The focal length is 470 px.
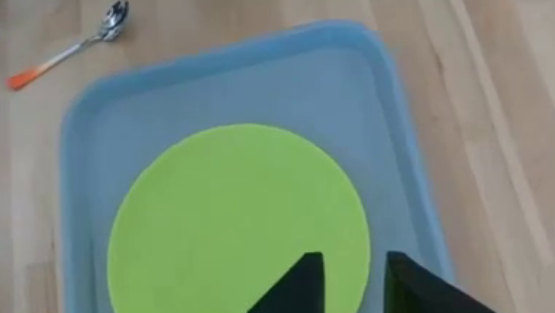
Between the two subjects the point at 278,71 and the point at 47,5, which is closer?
the point at 278,71

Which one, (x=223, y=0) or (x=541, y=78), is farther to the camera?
(x=223, y=0)

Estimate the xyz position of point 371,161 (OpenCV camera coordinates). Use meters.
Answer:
(0.093, 0.005, 0.458)

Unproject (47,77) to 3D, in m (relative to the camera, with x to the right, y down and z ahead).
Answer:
(-0.268, -0.091, 0.579)

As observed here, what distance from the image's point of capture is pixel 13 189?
53.8 centimetres

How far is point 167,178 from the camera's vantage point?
1.573 ft

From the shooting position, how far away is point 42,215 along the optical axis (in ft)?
1.702

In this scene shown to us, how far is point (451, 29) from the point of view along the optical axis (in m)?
0.492

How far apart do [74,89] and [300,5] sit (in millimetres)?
275

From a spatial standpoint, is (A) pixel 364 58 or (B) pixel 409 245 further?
(A) pixel 364 58

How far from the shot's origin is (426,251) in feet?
1.353

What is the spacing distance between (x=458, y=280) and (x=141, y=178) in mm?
321

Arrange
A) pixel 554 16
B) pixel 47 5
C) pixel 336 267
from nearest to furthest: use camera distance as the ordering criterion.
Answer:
1. pixel 336 267
2. pixel 554 16
3. pixel 47 5

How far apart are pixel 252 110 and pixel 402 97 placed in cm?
15.4

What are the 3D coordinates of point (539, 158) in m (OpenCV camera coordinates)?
(0.248, 0.002, 0.426)

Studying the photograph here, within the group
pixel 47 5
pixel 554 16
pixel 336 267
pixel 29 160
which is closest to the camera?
pixel 336 267

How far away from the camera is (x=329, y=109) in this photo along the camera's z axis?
19.15 inches

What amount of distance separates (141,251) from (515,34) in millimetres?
434

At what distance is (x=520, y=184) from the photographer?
1.383 ft

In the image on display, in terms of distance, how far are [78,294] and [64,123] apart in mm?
182

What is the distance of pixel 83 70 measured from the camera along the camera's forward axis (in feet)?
1.875

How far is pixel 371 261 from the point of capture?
1.391ft

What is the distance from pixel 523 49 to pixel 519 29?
0.024 meters
